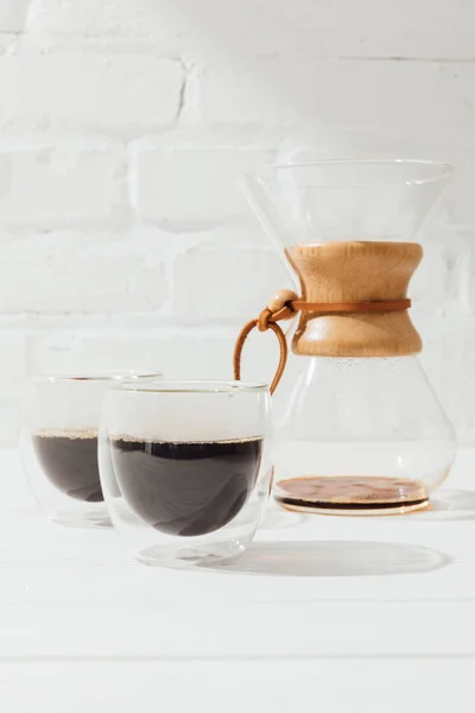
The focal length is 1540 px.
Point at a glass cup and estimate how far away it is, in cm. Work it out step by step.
Position in the image: (187, 468)
Edge pixels: (179, 566), (191, 383)
Apparent size = √((191 − 179)² + (566 − 383)²) = 183 px
Real size ≈ 9.5 cm
Distance from the camera = focal length × real size / apparent size = 1540 × 9.5 / 183 = 79.9 cm
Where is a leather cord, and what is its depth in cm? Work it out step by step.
Position in the image: (290, 311)
Edge pixels: (235, 345), (409, 300)
Apparent size = √((409 − 235)² + (345 − 300)²) = 180 px
Real size ≈ 10.9 cm
Distance from the camera = focal length × real size / apparent size = 1540 × 10.9 / 180 = 93.3 cm
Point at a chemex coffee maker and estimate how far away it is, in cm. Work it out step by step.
Position in the image: (350, 335)
Edge pixels: (341, 162), (365, 513)
Apparent size = √((365 − 341)² + (513 − 162)²) = 352 px
Real size ≈ 21.3 cm
Distance from the camera = focal length × real size / apparent size = 1540 × 21.3 / 352 = 93.2 cm
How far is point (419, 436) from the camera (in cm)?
92.5
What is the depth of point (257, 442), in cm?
80.8
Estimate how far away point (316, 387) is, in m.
0.933
